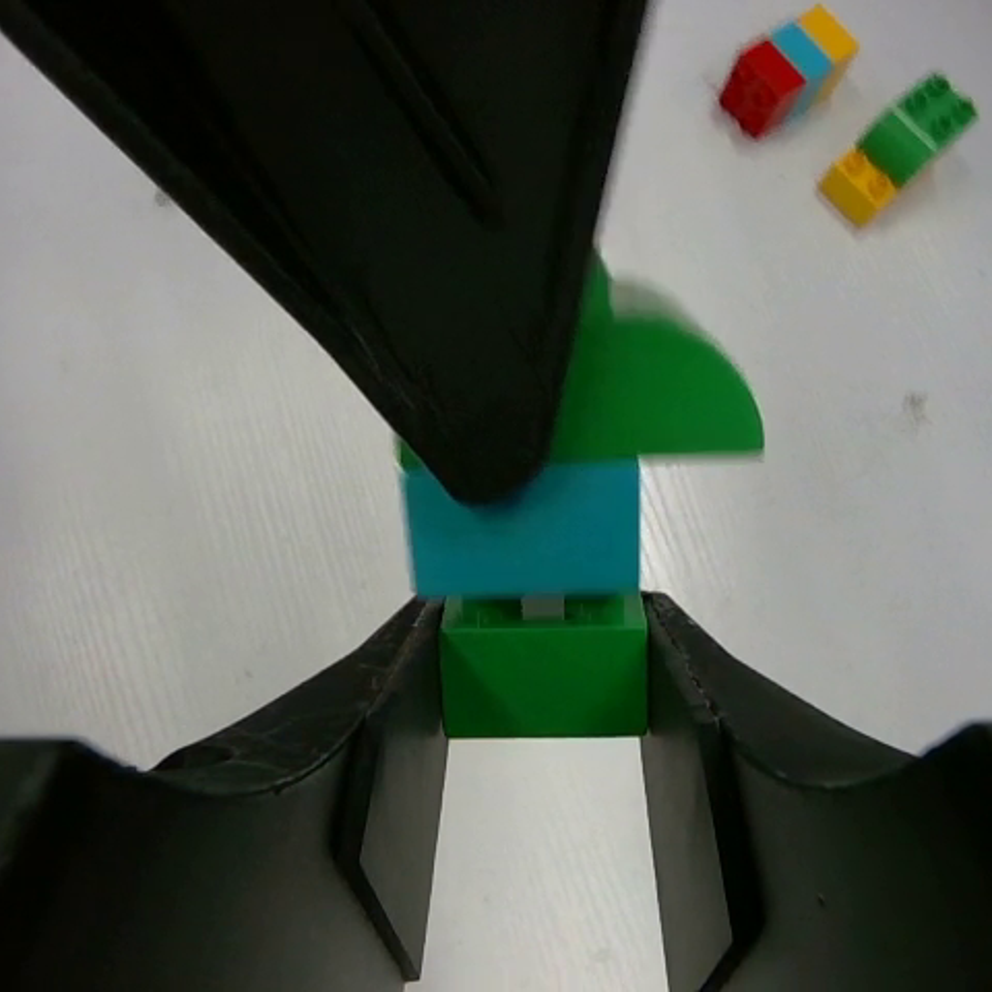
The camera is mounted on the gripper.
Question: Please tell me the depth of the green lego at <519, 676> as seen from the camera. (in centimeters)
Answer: about 12.1 cm

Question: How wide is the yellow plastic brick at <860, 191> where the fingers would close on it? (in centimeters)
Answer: about 3.2 cm

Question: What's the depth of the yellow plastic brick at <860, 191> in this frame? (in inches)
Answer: about 15.3 in

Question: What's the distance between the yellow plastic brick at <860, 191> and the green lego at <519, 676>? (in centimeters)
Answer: about 35.4 cm

